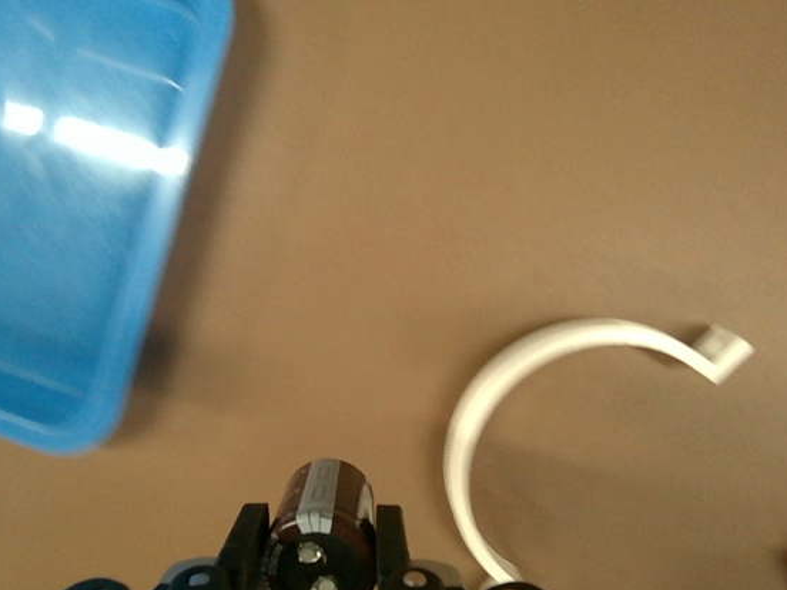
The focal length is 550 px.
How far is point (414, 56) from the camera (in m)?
0.277
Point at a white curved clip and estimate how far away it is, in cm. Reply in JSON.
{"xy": [716, 355], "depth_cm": 27.1}
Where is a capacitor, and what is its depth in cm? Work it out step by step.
Location: (320, 552)
Edge pixels: (268, 540), (374, 540)
Apparent span = 374 - 268 = 106 px
Real span: about 2.7 cm
Distance from the camera = focal length * real span / apparent span = 550 * 2.7 / 106 = 14.0 cm
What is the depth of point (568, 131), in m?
0.279
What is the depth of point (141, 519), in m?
0.328
